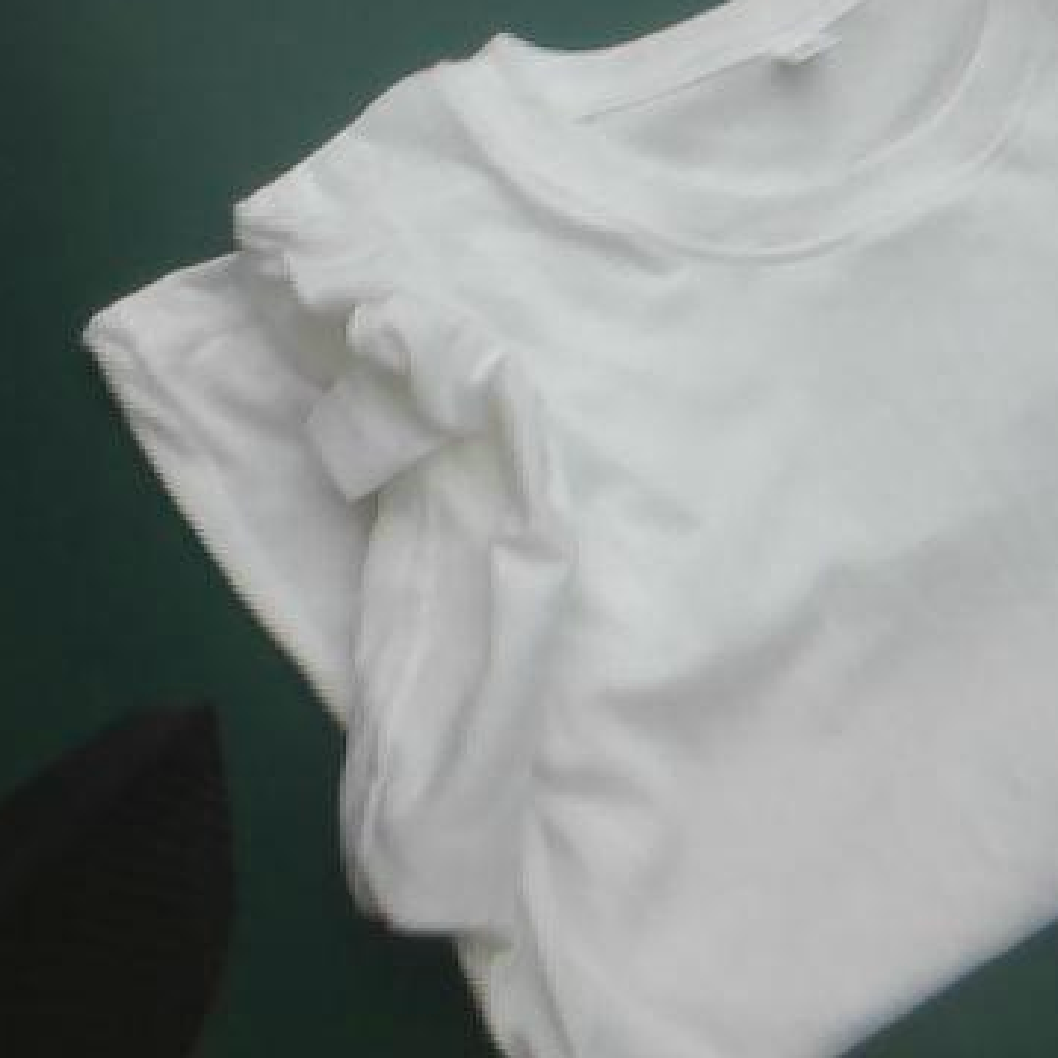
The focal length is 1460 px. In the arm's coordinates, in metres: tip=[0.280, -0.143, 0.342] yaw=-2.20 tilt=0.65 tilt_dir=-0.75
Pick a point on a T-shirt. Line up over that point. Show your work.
T-shirt: pixel (772, 441)
Spot straight below the gripper: (635, 836)
Offset right in the image: about 0.040 m
Offset up in the image: about 0.102 m
Image right, in the arm's axes = (cos(yaw), sin(yaw)) = (cos(-2.20), sin(-2.20)) = (-0.589, -0.808)
Image up, in the arm's axes = (-sin(yaw), cos(yaw)) = (0.808, -0.589)
Move = offset right * image right + offset up * image up = 0.040 * (-0.589, -0.808) + 0.102 * (0.808, -0.589) = (0.059, -0.092) m
Goal = tip + move = (0.280, -0.143) + (0.059, -0.092) = (0.339, -0.235) m
Length of the move = sqrt(0.059^2 + (-0.092)^2) = 0.109 m
Lined up already (within 0.02 m)? 0.109 >= 0.02, so no
